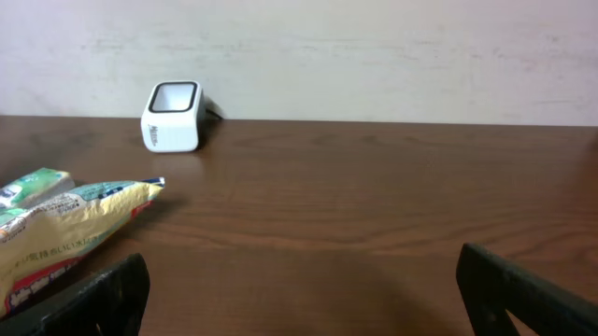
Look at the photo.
camera depth of pixel (x=135, y=246) (m) = 0.32
farther target (pixel (x=520, y=156), pixel (x=306, y=298)) = pixel (x=520, y=156)
pixel (x=160, y=36) distance from viewpoint (m) = 0.55
camera-to-pixel (x=499, y=173) distance (m) = 0.44
pixel (x=30, y=53) distance from viewpoint (m) = 0.58
